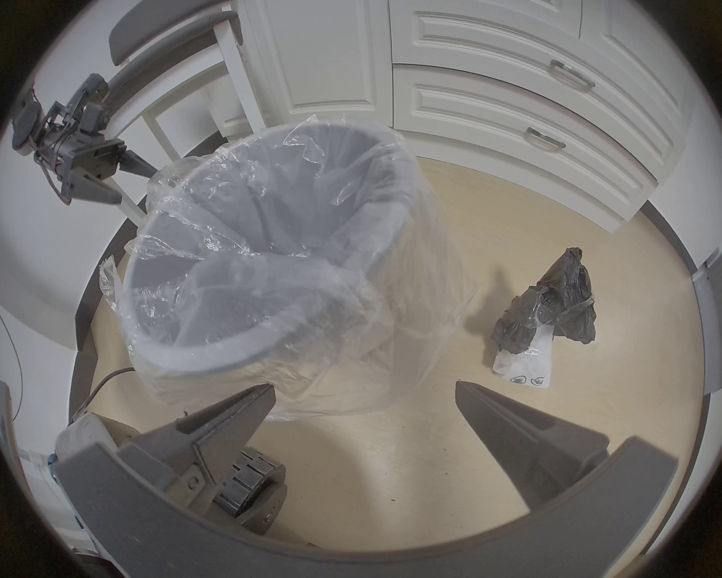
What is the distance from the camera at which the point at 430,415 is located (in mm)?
238

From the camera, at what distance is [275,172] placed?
168 mm

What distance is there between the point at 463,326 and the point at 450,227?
0.690 ft

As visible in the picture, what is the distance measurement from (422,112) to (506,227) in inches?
14.23

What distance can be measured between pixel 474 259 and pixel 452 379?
0.221m

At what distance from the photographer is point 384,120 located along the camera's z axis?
0.442 metres

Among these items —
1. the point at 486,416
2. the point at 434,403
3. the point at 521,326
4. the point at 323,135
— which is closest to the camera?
the point at 486,416

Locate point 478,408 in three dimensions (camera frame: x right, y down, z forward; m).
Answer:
(0.051, 0.052, 0.069)

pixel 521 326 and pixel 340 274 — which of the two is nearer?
pixel 340 274

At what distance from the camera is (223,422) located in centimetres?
4.8

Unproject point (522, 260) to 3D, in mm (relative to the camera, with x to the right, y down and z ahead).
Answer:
(332, -59, 328)

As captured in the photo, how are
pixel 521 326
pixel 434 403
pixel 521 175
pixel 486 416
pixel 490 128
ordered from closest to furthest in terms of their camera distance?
1. pixel 486 416
2. pixel 521 326
3. pixel 434 403
4. pixel 490 128
5. pixel 521 175

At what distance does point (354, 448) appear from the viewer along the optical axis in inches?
8.91

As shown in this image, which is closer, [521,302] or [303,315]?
[303,315]

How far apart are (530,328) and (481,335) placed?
0.313ft

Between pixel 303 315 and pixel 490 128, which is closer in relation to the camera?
pixel 303 315

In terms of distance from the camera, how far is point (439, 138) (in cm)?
43.5

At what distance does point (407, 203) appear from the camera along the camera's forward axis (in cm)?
8.1

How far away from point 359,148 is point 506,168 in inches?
21.52

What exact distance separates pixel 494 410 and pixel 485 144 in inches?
23.76

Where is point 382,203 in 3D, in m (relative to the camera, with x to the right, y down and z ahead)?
(0.010, -0.040, 0.087)

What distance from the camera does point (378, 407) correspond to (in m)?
0.247

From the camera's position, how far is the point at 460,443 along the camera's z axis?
0.699 feet
